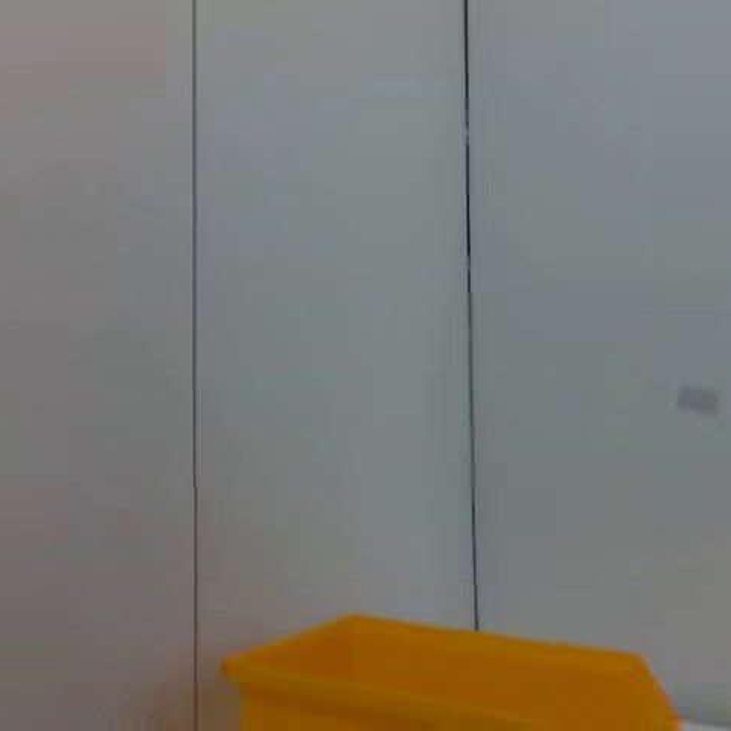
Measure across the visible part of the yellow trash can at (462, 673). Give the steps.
Real size ≈ 23.2 cm
Endpoints: (221, 673), (651, 673)
Size in pixels = 651 − 221 = 430 px
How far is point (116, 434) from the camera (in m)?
0.524
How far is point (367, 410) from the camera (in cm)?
74.9
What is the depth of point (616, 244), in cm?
83.3
